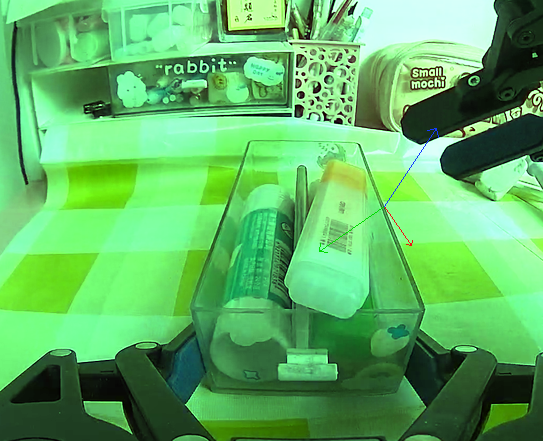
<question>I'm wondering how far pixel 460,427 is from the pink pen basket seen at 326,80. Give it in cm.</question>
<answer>37.1 centimeters.</answer>
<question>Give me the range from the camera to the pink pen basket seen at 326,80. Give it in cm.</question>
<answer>38.2 centimeters.</answer>
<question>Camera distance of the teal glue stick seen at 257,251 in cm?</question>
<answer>13.9 centimeters.</answer>
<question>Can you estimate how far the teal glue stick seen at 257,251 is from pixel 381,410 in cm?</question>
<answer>7.3 centimeters.</answer>
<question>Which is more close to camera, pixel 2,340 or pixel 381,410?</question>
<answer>Pixel 381,410.</answer>
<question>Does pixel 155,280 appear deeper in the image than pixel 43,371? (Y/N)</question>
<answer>Y.</answer>
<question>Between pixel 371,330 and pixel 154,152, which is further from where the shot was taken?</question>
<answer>Pixel 154,152.</answer>
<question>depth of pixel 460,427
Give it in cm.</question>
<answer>5.9 centimeters.</answer>
